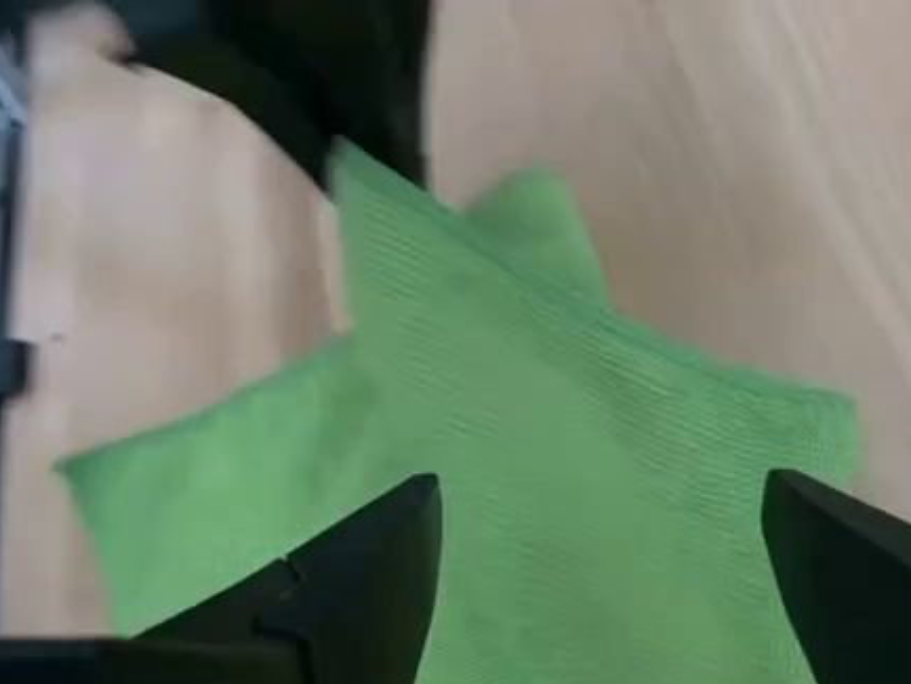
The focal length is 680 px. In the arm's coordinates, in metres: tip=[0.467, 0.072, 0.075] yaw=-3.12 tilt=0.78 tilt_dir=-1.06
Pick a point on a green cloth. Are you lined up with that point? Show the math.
Green cloth: pixel (600, 443)
Where the gripper would land, going straight down: (703, 538)
Error right in the picture ≈ -0.026 m
Error up in the picture ≈ 0.028 m
Picture right, in the arm's axes = (cos(yaw), sin(yaw)) = (cos(-3.12), sin(-3.12)) = (-1.000, -0.022)
Picture up, in the arm's axes = (-sin(yaw), cos(yaw)) = (0.022, -1.000)
Move = error right * picture right + error up * picture up = -0.026 * (-1.000, -0.022) + 0.028 * (0.022, -1.000) = (0.027, -0.027) m
Target = tip + move = (0.467, 0.072) + (0.027, -0.027) = (0.494, 0.045) m
Distance to move = sqrt(0.027^2 + (-0.027)^2) = 0.038 m
Lined up (within 0.02 m)? 0.038 >= 0.02, so no
